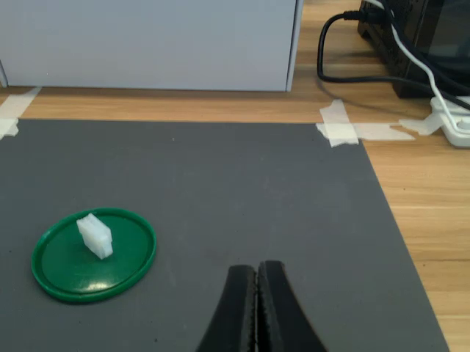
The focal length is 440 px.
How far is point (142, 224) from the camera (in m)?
0.355
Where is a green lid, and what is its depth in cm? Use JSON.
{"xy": [67, 269], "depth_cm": 32.2}
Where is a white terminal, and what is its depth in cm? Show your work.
Position in the image: (95, 232)
Endpoints: (87, 216), (107, 256)
Span in the image = sqrt((107 - 87)**2 + (256 - 216)**2) = 45 px
Real span ~ 3.3 cm
Depth = focal length * real span / span in the image = 440 * 3.3 / 45 = 32.3 cm
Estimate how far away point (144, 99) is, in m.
0.520
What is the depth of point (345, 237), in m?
0.356
